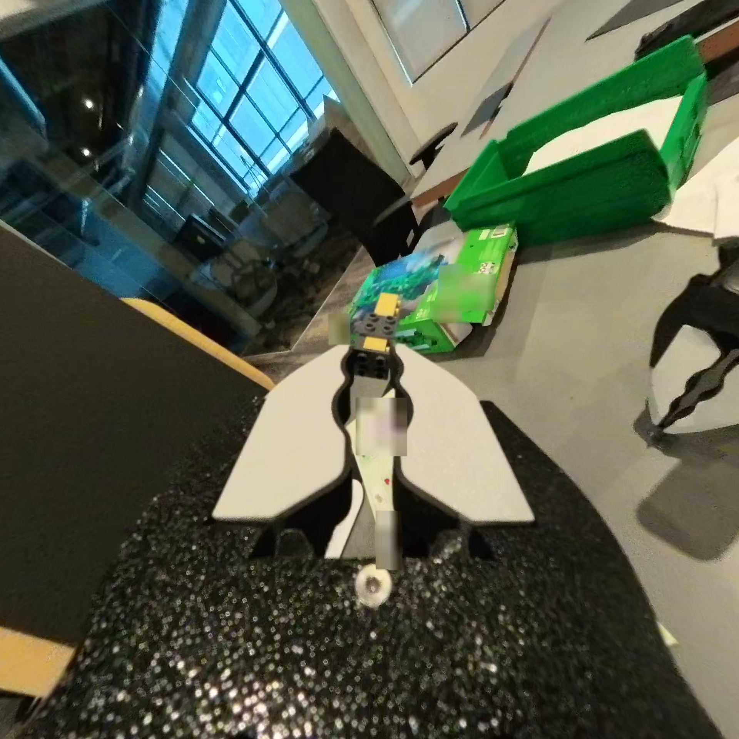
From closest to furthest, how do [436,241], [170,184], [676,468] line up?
[676,468] → [436,241] → [170,184]

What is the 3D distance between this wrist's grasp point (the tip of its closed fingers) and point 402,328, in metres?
0.37

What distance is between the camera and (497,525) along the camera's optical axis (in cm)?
6.3

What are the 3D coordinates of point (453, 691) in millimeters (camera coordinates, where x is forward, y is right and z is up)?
(40, 11, -41)

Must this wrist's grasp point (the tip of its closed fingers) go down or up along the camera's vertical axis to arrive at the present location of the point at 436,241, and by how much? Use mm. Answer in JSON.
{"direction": "up", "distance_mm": 316}

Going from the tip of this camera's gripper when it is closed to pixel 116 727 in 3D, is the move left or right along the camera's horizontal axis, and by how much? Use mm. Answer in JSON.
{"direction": "left", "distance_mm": 30}

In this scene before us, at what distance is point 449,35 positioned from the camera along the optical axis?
10.031ft

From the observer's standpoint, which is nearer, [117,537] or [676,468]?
[676,468]

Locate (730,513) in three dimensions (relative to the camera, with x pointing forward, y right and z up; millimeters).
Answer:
(221, 257, -103)

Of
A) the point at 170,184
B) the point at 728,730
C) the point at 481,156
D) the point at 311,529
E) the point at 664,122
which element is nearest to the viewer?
the point at 311,529

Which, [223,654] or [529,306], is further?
[529,306]

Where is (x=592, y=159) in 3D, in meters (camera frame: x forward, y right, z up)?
(0.385, 0.276, 0.261)

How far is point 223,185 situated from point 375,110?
8.545 feet

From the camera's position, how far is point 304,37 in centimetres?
321.0

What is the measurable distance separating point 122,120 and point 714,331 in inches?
232.95

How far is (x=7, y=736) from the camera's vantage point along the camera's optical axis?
5.848 feet

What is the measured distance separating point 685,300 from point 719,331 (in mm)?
28

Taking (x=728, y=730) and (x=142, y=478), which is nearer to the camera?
(x=728, y=730)

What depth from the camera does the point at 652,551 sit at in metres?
0.23

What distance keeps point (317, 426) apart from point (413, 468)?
0.03m

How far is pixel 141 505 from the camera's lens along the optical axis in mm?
319

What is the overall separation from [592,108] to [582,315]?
375 millimetres

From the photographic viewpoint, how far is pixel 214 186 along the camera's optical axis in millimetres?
4708

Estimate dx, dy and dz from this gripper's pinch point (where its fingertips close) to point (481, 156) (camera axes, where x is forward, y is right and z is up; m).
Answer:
(0.457, 0.216, 0.404)

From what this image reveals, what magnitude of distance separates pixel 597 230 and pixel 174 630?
23.72 inches

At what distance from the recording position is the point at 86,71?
318.9 centimetres

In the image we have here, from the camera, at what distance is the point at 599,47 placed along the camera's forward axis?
0.67 metres
